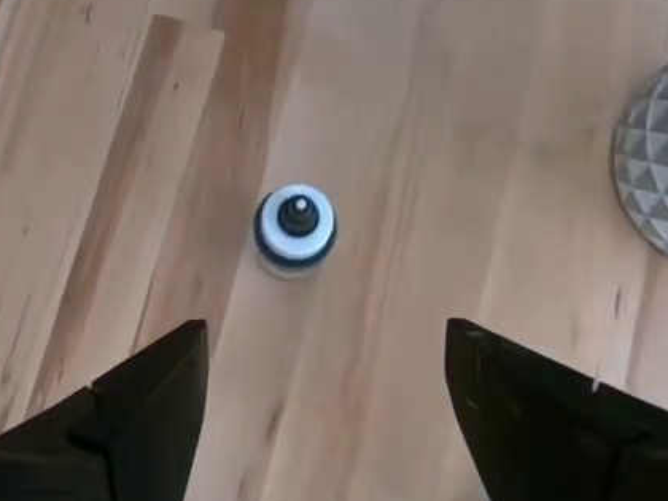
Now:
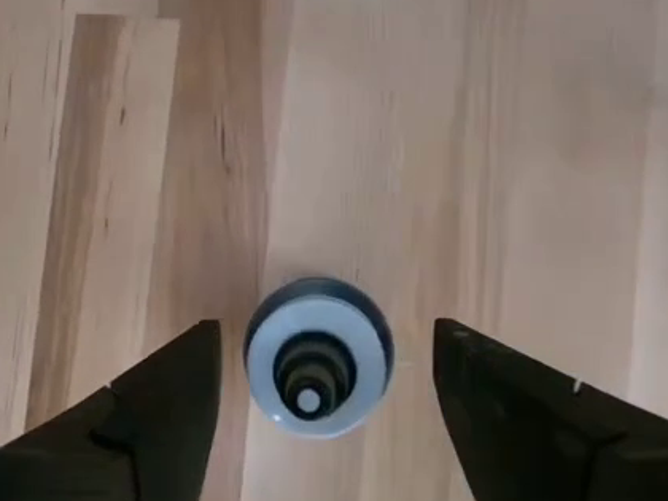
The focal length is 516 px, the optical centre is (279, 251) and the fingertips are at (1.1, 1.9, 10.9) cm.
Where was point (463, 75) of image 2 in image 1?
[404, 107]
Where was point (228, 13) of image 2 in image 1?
[259, 34]
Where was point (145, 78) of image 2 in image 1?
[195, 65]
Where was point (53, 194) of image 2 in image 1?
[116, 129]
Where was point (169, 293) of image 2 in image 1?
[186, 212]
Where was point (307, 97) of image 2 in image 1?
[303, 100]
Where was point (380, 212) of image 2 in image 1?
[338, 184]
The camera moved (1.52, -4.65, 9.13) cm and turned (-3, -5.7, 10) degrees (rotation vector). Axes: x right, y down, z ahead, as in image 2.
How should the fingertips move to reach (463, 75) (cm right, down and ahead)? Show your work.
Match in image 1: (404, 107)
Lens distortion: small
Without the rotation = (404, 107) rotated by (3, 5.7, -10) degrees = (431, 48)
Parallax in x = 431 − 463 = -32 px
Pixels from centre = 431 − 279 = 152 px
Depth = (focal length × move right − pixels from centre × move ahead) ÷ parallax = (516 × 1.52 − 152 × 9.13) ÷ (-32) = (784.32 − 1387.76) ÷ (-32) = -603.44 ÷ (-32) = 18.9 cm
Right of the camera = (x − centre x) × depth ÷ focal length = (463 − 279) × 18.9 ÷ 516 = 6.7 cm
Down from the camera = (y − centre y) × depth ÷ focal length = (75 − 251) × 18.9 ÷ 516 = -6.4 cm
Offset = (right, down, depth) − fingertips = (6.7, -6.4, 18.9) − (1.1, 1.9, 10.9) = (5.6, -8.3, 8.0) cm
Is that point where the fingertips would close? no
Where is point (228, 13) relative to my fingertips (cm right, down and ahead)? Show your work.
Match in image 1: (259, 34)
Lens distortion: small
Without the rotation = (259, 34) rotated by (3, 5.7, -10) degrees = (270, 5)
Parallax in x = 270 − 228 = 42 px
Pixels from centre = 270 − 279 = -9 px
Depth = (focal length × move right − pixels from centre × move ahead) ÷ parallax = (516 × 1.52 − (-9) × 9.13) ÷ 42 = (784.32 − (-82.17)) ÷ 42 = 866.49 ÷ 42 = 20.6 cm
Right of the camera = (x − centre x) × depth ÷ focal length = (228 − 279) × 20.6 ÷ 516 = -2.0 cm
Down from the camera = (y − centre y) × depth ÷ focal length = (13 − 251) × 20.6 ÷ 516 = -9.5 cm
Offset = (right, down, depth) − fingertips = (-2.0, -9.5, 20.6) − (1.1, 1.9, 10.9) = (-3.1, -11.4, 9.7) cm
Is that point where the fingertips would close? no
